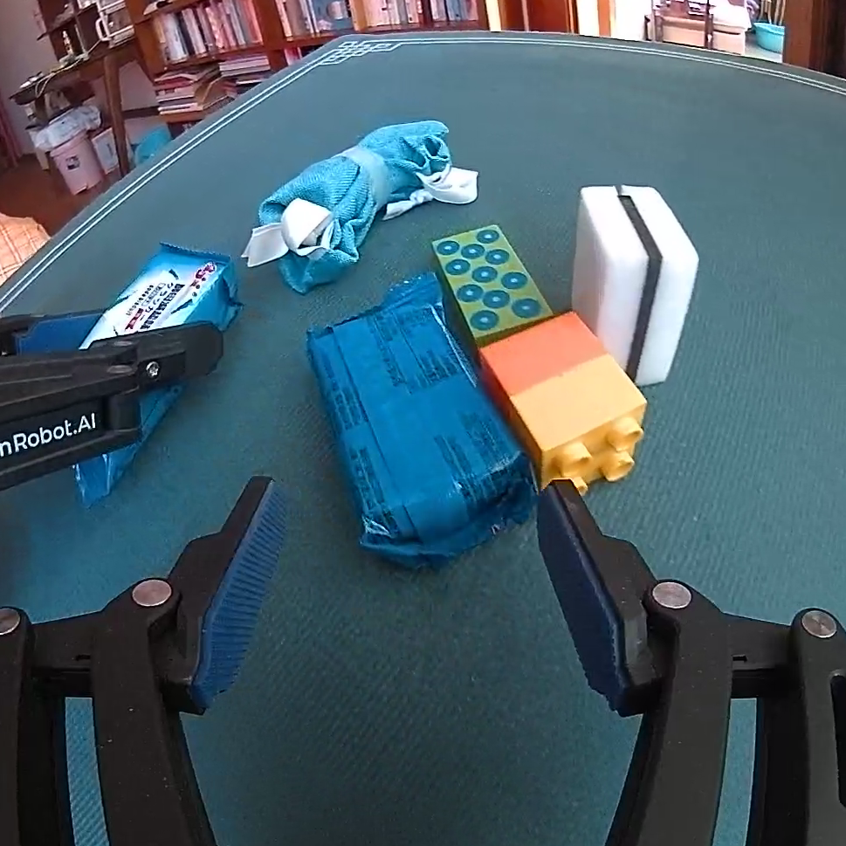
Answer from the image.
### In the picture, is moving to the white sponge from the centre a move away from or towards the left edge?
away from

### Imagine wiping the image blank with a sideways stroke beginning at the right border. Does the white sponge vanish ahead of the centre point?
yes

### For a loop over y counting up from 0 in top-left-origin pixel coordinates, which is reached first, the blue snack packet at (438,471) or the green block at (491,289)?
the green block

